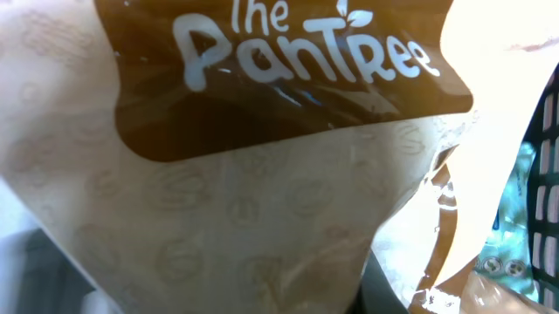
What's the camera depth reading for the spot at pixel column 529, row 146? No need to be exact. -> 23 centimetres
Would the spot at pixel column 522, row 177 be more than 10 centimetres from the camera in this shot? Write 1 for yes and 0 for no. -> 1
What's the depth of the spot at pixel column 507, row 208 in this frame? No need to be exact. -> 21 centimetres
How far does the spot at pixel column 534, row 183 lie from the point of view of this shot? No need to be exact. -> 21 centimetres
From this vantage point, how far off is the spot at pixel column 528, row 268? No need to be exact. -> 21 centimetres
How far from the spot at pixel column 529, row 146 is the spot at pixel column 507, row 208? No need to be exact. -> 6 centimetres
